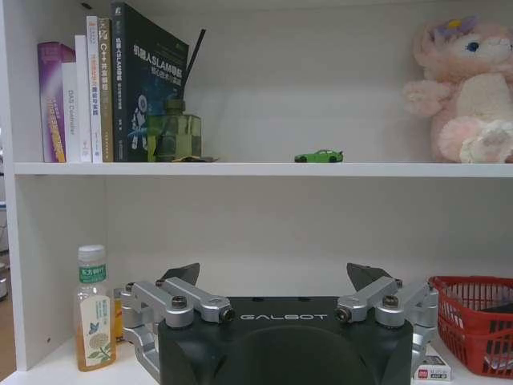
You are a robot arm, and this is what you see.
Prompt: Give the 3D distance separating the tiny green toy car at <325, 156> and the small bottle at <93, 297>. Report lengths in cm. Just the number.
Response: 44.8

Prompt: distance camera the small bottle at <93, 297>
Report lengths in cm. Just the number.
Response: 51.6

